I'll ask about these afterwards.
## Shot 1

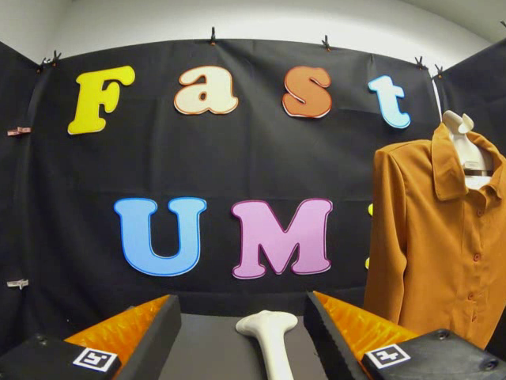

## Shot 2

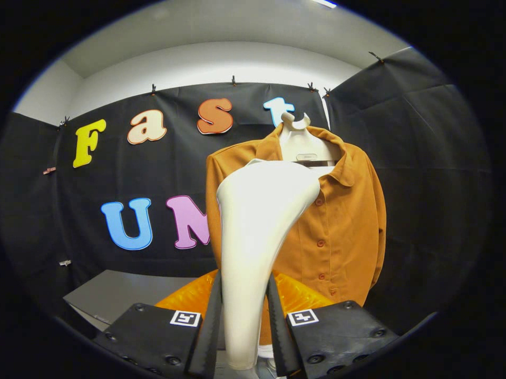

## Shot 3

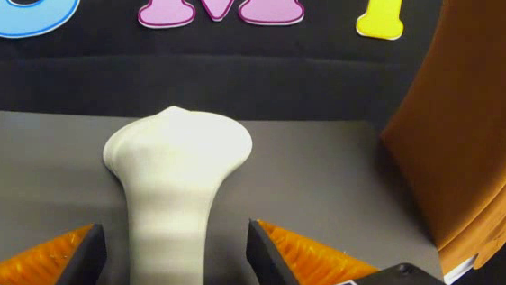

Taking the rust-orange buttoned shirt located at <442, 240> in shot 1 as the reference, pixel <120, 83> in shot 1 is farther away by 508 millimetres.
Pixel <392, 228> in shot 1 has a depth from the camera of 376 millimetres.
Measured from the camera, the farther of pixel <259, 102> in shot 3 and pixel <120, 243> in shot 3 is pixel <259, 102> in shot 3.
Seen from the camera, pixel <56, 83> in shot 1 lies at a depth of 822 millimetres.
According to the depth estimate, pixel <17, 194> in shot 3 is 181 millimetres from the camera.
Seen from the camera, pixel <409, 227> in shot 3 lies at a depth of 228 millimetres.
